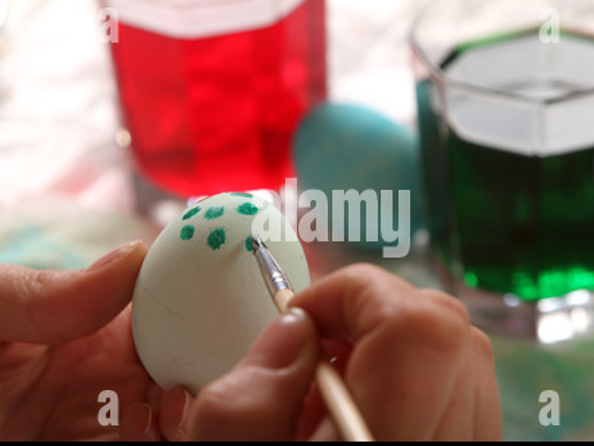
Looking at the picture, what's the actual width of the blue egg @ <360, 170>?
about 0.037 m
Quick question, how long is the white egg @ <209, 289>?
about 0.053 m
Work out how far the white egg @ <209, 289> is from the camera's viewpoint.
about 0.382 m
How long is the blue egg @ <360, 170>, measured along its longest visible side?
about 0.057 m
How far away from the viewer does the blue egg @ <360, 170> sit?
about 0.523 m
